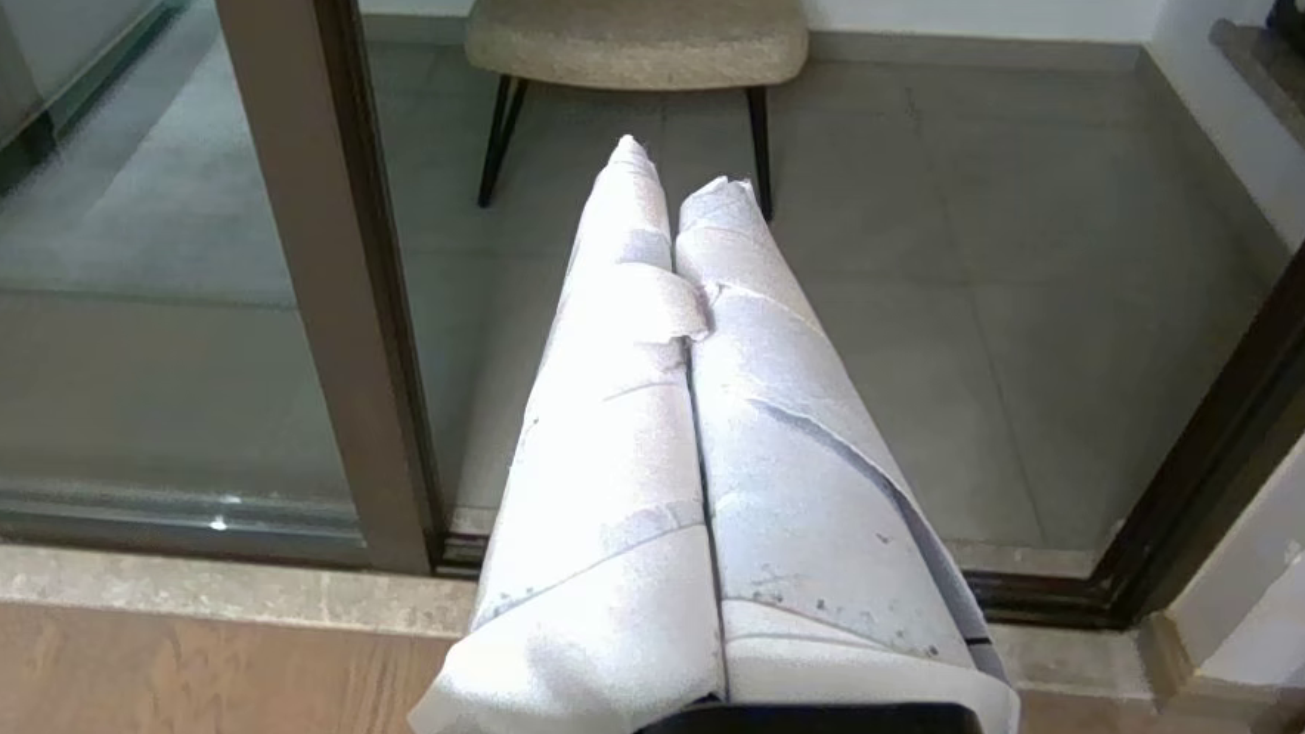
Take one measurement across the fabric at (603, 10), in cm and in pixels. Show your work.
True span ≈ 61.6 cm
Edge pixels: (473, 8), (802, 15)
Span in pixels = sqrt((802 - 473)^2 + (15 - 8)^2) = 329 px
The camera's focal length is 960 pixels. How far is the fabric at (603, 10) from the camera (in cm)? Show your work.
Depth = focal length * true span / span in pixels = 960 * 61.6 / 329 = 179.7 cm
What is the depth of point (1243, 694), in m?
1.120
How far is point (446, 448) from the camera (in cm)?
154.8
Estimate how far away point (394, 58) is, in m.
2.292
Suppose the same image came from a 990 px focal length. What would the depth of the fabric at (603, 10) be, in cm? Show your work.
Depth = focal length * true span / span in pixels = 990 * 61.6 / 329 = 185.4 cm
